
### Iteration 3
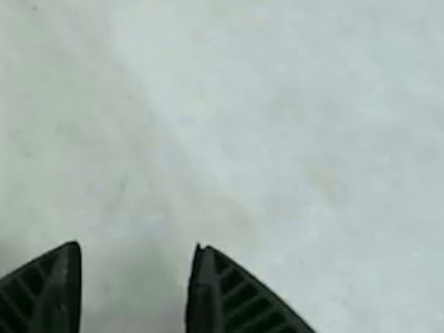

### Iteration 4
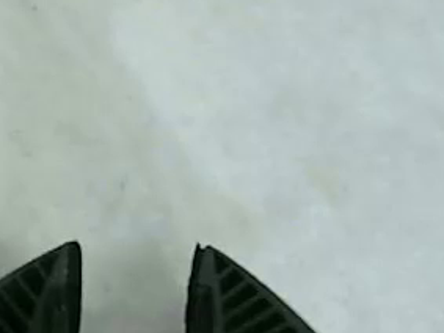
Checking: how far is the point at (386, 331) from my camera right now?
5.7 inches
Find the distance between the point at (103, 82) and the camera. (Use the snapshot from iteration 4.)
5.9 inches
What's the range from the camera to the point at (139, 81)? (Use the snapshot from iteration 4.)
5.9 inches
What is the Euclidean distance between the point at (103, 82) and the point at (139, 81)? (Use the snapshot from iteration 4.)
0.3 inches
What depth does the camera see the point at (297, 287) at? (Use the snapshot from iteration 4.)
5.7 inches
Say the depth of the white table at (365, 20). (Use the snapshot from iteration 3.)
6.1 inches
